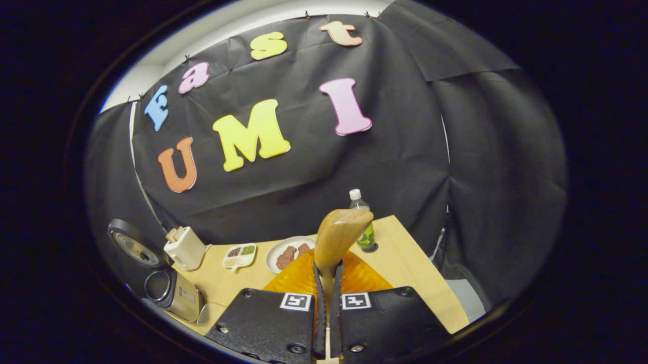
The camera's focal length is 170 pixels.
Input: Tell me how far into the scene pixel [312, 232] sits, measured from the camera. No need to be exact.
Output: approximately 0.80 m
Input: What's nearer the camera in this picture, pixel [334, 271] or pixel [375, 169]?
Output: pixel [334, 271]
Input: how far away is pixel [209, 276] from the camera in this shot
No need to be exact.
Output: approximately 0.44 m
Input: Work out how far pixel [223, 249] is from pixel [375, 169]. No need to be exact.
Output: approximately 0.86 m
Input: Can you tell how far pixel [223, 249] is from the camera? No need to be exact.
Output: approximately 0.63 m
